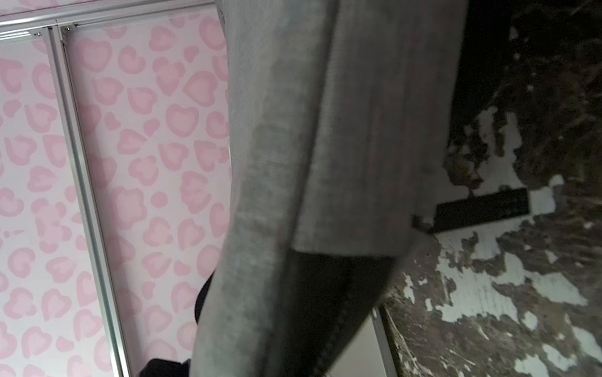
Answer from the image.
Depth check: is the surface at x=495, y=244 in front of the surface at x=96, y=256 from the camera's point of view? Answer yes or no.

Yes

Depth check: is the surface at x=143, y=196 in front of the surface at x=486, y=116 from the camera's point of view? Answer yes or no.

No

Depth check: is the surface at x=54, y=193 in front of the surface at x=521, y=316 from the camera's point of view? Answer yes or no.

No

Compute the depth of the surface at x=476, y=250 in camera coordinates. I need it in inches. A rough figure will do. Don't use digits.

Nine inches

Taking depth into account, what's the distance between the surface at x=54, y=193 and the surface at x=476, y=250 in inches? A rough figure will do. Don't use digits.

Thirty inches

